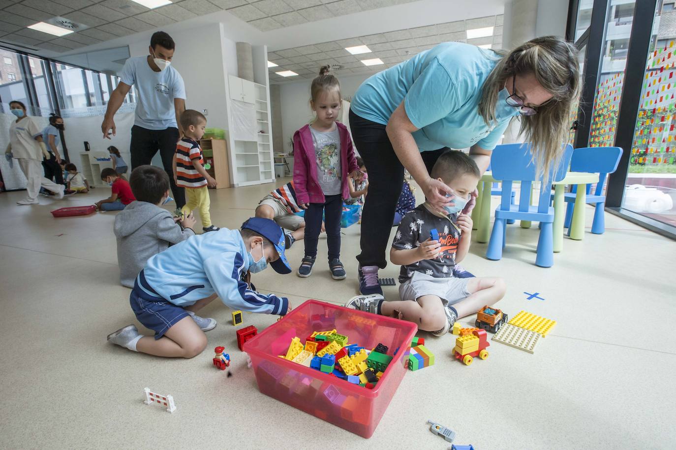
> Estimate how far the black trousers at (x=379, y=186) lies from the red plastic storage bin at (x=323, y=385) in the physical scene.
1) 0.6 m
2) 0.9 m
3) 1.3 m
2
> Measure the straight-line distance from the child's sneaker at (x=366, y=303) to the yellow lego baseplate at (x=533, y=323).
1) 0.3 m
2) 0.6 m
2
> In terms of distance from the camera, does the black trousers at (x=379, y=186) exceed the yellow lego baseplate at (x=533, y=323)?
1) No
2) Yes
2
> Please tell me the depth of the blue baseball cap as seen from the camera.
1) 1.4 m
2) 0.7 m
1
